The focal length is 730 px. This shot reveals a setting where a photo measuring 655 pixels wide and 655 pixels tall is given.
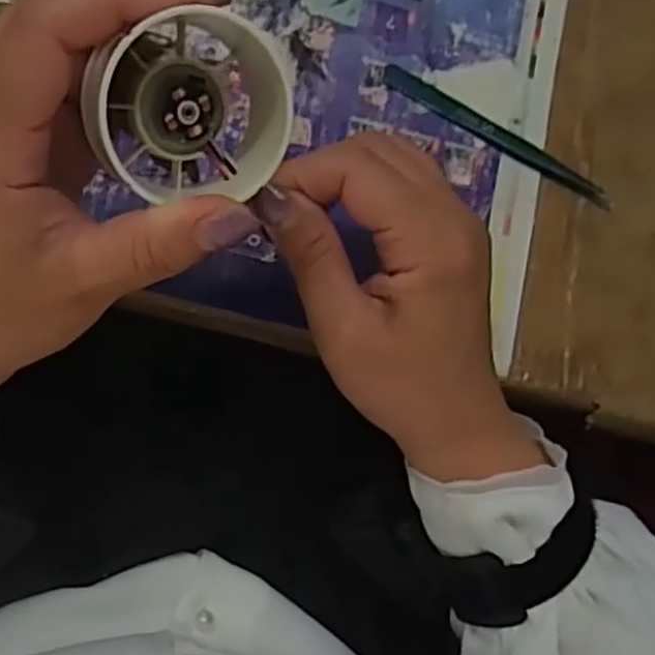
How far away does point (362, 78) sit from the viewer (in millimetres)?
370

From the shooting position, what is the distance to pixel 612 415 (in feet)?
1.223

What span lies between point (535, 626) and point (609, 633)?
0.089 ft

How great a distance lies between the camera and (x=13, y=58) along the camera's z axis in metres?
0.179

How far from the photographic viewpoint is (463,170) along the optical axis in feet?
1.222

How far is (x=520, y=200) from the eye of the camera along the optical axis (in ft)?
1.238

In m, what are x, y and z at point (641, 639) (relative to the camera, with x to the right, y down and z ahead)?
(0.117, 0.121, 0.286)

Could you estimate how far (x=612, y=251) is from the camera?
38.5 centimetres

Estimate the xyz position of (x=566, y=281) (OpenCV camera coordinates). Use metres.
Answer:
(0.111, -0.019, 0.374)

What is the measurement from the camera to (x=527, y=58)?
15.62 inches

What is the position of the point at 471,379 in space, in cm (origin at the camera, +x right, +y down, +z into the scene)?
(4.6, 2.0, 25.7)

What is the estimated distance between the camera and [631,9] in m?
0.413

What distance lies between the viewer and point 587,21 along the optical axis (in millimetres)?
408
